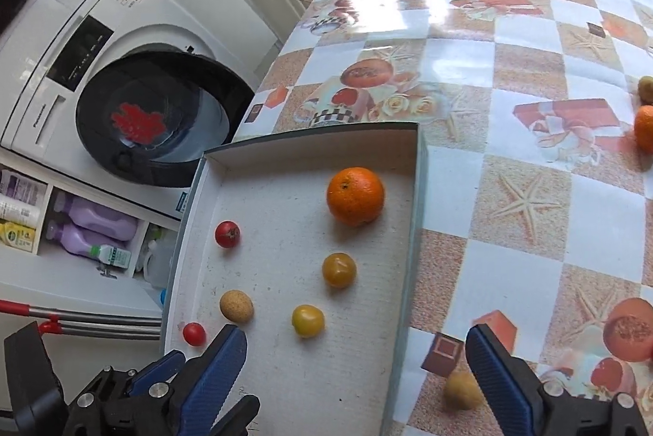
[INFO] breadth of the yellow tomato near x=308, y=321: 2.2 cm
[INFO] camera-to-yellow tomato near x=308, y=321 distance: 18.3 cm
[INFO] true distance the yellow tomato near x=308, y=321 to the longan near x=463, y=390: 10.4 cm
